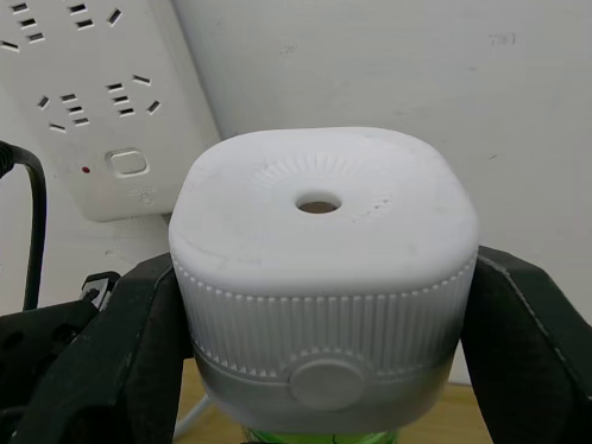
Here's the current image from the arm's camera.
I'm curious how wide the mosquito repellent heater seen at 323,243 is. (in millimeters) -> 48 mm.
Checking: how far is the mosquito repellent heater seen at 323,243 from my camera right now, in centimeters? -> 7.4 cm.
